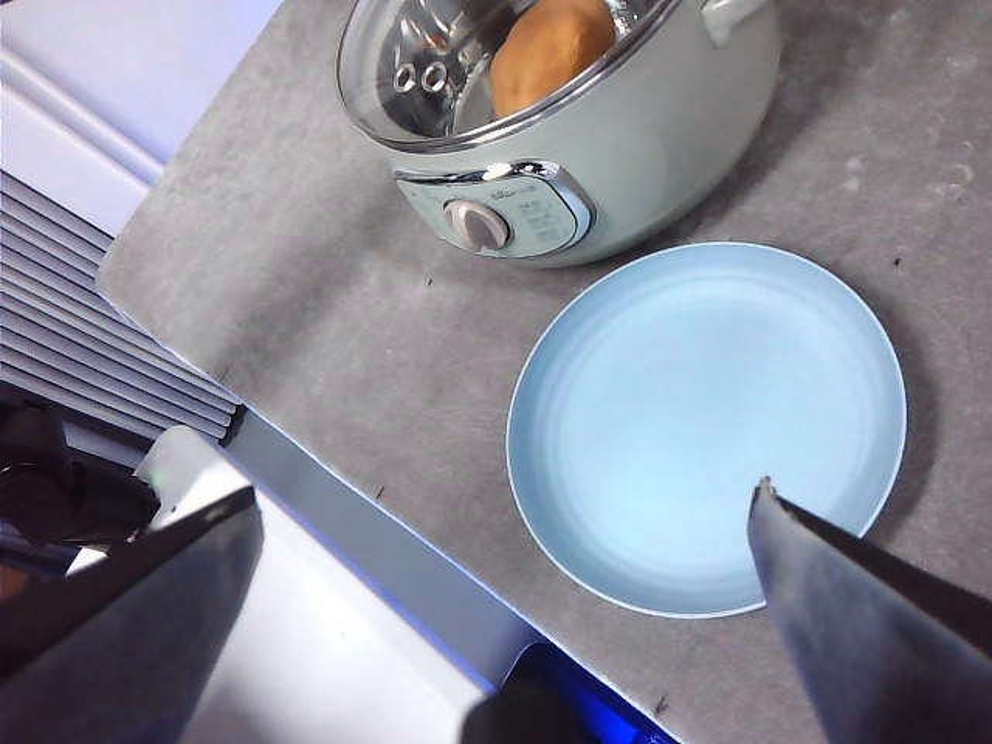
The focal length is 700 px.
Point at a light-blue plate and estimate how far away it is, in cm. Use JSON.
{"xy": [710, 368], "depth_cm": 37.8}
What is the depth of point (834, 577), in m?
0.104
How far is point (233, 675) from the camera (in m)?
0.466
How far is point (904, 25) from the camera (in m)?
0.411
